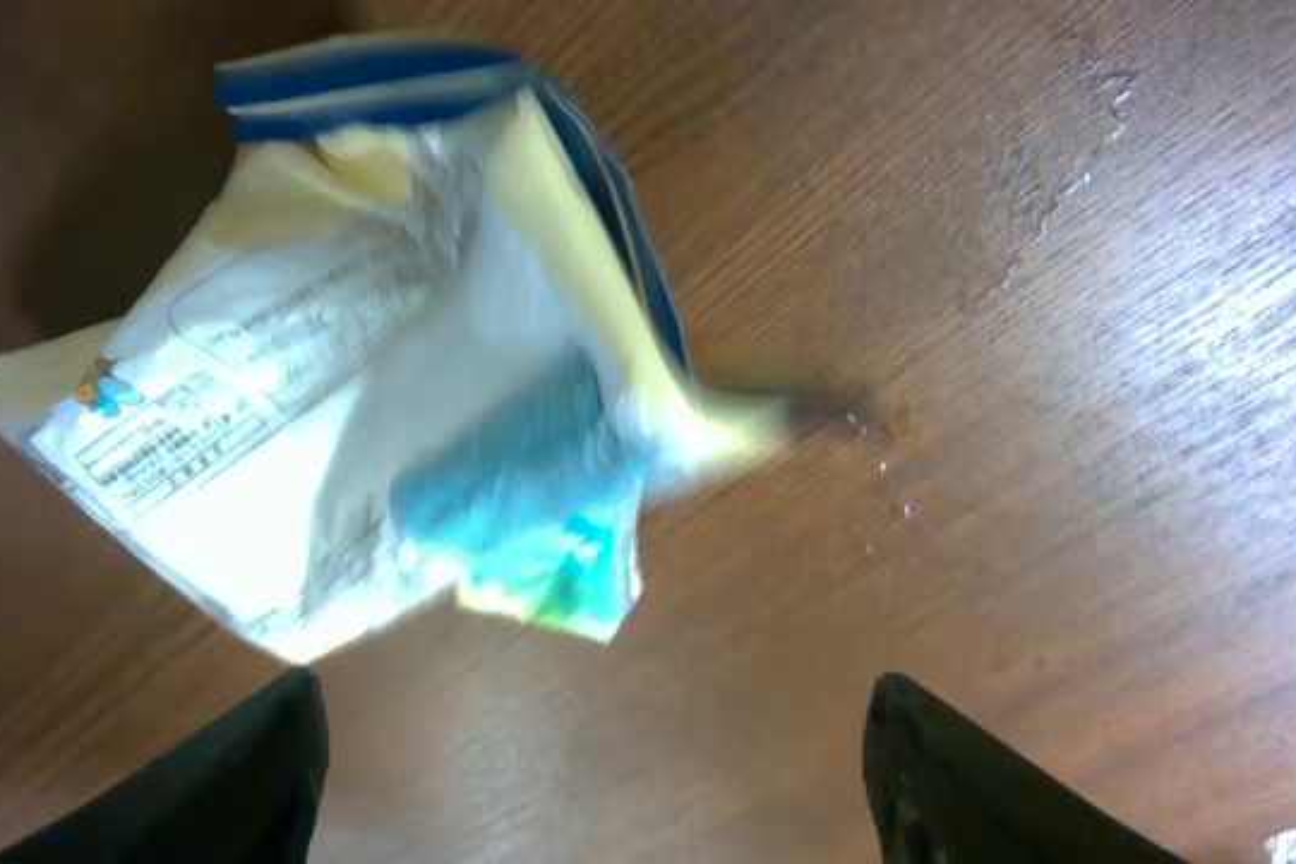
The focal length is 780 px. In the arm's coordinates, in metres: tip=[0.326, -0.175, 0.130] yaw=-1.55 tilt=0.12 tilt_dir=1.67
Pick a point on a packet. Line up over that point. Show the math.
Packet: at (310, 361)
Where the gripper would land: (653, 348)
Offset right in the image: about -0.070 m
Offset up in the image: about 0.013 m
Image right, in the arm's axes = (cos(yaw), sin(yaw)) = (cos(-1.55), sin(-1.55)) = (0.021, -1.000)
Image up, in the arm's axes = (-sin(yaw), cos(yaw)) = (1.000, 0.021)
Move = offset right * image right + offset up * image up = -0.070 * (0.021, -1.000) + 0.013 * (1.000, 0.021) = (0.012, 0.070) m
Goal = tip + move = (0.326, -0.175) + (0.012, 0.070) = (0.338, -0.105) m
Length of the move = sqrt(0.012^2 + 0.070^2) = 0.071 m
Lined up to begin with (within 0.02 m)? 0.071 >= 0.02, so no
